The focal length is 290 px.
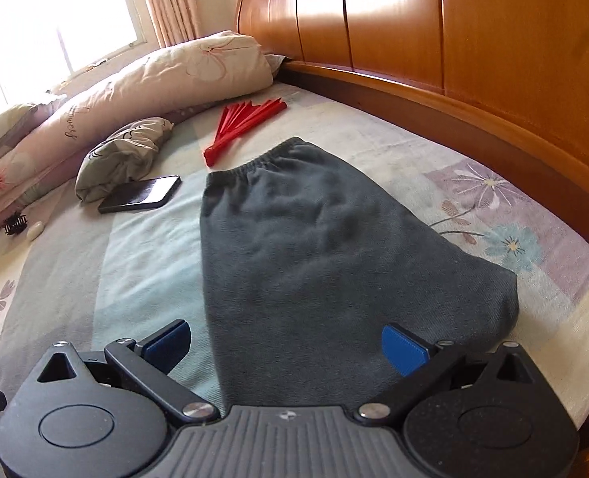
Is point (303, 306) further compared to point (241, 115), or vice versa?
point (241, 115)

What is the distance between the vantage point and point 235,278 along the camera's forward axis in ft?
0.762

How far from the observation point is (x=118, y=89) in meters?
0.638

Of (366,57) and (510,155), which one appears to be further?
(366,57)

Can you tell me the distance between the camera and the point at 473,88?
0.295 meters

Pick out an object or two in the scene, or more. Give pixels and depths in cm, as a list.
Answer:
- black phone (141,193): 44.5 cm
- red folding fan (245,120): 55.4 cm
- bunched grey-green cloth (122,156): 48.9 cm

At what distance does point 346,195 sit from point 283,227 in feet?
0.209

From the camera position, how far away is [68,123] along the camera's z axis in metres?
0.595

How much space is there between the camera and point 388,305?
184mm

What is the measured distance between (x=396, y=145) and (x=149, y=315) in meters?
0.373

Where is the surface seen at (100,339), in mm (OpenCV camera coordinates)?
(-192, 97, 238)

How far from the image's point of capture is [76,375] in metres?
0.058

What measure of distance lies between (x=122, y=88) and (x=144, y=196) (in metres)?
0.455

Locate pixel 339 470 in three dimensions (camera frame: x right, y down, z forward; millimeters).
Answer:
(8, 39, 39)

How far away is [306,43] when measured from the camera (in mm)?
673

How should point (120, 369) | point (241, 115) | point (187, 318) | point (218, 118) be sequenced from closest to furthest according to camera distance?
point (120, 369) < point (187, 318) < point (241, 115) < point (218, 118)

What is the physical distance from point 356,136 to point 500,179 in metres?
0.223

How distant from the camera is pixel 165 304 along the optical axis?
25.6 cm
